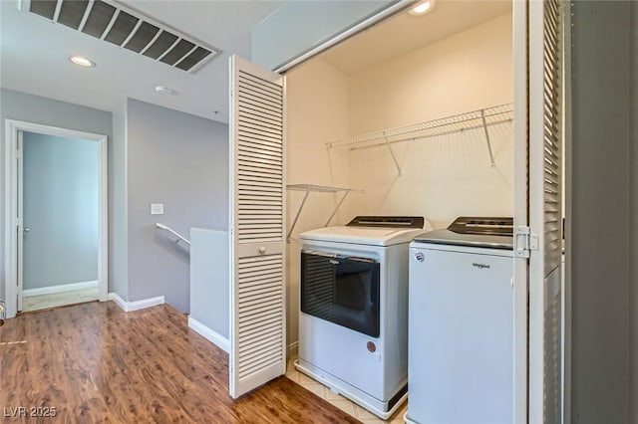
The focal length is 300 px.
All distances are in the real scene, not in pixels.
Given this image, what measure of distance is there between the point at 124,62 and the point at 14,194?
1950 millimetres

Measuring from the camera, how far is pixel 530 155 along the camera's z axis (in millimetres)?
808

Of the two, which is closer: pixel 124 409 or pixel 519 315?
pixel 519 315

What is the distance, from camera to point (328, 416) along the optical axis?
1.64 metres

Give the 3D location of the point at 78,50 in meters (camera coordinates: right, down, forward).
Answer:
(-1.79, -1.20, 2.22)

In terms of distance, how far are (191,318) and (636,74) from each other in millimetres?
3289

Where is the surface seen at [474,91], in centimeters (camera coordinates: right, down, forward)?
(106, -83, 204)

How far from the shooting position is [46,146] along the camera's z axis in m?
3.97

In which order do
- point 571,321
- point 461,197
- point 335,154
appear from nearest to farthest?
1. point 571,321
2. point 461,197
3. point 335,154

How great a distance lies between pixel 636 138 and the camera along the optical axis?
3.17 feet

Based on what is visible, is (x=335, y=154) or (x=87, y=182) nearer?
(x=335, y=154)

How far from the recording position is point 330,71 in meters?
2.61

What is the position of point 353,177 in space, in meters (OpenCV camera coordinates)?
(0.31, -0.31, 2.71)

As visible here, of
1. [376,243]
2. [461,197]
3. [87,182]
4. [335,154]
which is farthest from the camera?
[87,182]

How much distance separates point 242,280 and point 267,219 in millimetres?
400

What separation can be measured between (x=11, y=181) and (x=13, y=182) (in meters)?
0.02

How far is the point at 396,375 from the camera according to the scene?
1.73 meters

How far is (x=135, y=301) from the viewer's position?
129 inches

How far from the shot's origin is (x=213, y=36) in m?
2.04

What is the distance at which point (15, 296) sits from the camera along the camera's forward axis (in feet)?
10.1

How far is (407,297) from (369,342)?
354mm

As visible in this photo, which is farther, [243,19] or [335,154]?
[335,154]

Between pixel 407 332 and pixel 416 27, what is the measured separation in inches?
79.3
